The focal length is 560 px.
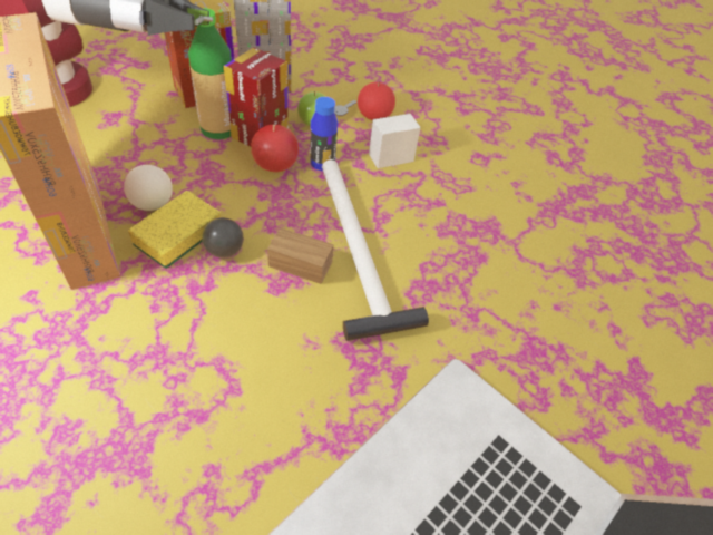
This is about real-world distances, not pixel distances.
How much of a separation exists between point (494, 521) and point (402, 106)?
753mm

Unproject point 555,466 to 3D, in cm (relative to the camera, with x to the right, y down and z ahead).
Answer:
(22.3, 22.3, 63.1)

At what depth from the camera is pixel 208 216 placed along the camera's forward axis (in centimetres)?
80.5

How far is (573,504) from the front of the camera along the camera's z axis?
0.605 meters

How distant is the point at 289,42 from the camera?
0.994 meters

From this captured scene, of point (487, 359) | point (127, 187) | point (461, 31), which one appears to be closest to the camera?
point (487, 359)

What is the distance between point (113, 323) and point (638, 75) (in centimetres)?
116.0

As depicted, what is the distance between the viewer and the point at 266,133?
87.8 centimetres

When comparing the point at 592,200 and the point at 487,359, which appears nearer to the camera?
the point at 487,359

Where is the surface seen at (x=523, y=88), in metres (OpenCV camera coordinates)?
(0.340, -0.365, 1.148)

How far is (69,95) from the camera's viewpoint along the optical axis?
38.19 inches

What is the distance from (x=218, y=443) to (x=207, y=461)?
0.92 inches

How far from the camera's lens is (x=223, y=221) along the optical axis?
2.521ft

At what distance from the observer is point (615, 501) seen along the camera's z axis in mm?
612

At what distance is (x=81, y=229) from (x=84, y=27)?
69.8 cm

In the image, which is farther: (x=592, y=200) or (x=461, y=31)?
(x=461, y=31)

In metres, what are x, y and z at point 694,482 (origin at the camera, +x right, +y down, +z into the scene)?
(0.389, 0.246, 0.646)

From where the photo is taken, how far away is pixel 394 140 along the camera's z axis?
91.7 centimetres

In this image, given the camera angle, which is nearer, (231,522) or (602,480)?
(231,522)

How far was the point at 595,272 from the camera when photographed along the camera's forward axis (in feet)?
2.757

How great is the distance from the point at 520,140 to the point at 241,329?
0.629 metres

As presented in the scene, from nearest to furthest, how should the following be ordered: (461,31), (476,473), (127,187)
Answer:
(476,473) → (127,187) → (461,31)

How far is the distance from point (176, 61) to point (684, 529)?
37.25 inches
